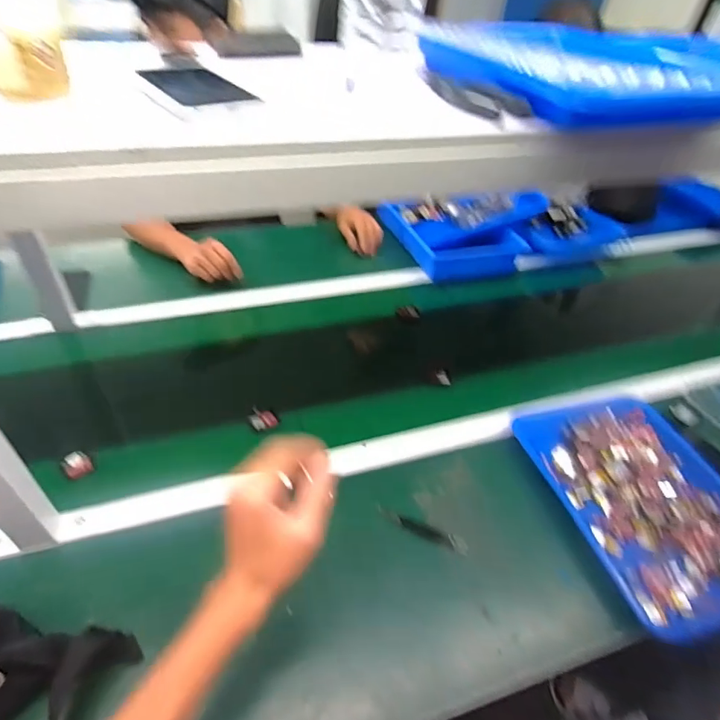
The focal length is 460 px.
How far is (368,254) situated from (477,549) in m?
0.726

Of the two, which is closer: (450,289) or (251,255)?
(450,289)

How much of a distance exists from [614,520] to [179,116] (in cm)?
67.0

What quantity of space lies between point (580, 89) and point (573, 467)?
0.461m

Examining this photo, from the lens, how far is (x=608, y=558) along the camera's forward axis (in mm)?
548

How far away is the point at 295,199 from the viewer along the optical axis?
1.317 m

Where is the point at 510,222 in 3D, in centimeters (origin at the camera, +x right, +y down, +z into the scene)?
(34.8, -31.6, 112.6)

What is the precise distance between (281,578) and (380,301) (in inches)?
38.14

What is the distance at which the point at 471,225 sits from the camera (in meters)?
1.140

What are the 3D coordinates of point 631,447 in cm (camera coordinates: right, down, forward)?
(39.3, 13.1, 68.1)

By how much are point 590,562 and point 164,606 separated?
1.644 feet

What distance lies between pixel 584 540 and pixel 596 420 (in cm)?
22.0

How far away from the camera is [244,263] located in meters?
1.404

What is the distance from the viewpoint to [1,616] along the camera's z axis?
394 millimetres

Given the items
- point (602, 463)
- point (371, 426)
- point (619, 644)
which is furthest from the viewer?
point (371, 426)

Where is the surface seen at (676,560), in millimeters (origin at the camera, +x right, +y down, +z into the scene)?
(392, 252, 574)

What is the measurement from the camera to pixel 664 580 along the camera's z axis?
0.550 m

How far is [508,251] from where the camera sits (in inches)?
43.32

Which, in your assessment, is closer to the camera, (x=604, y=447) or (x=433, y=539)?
(x=433, y=539)

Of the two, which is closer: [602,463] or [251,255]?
[602,463]

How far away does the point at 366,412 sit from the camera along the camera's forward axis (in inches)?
33.62

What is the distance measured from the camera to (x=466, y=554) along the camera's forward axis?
547 millimetres

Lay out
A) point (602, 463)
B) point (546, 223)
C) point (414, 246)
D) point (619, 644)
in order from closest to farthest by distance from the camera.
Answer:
point (619, 644), point (602, 463), point (414, 246), point (546, 223)
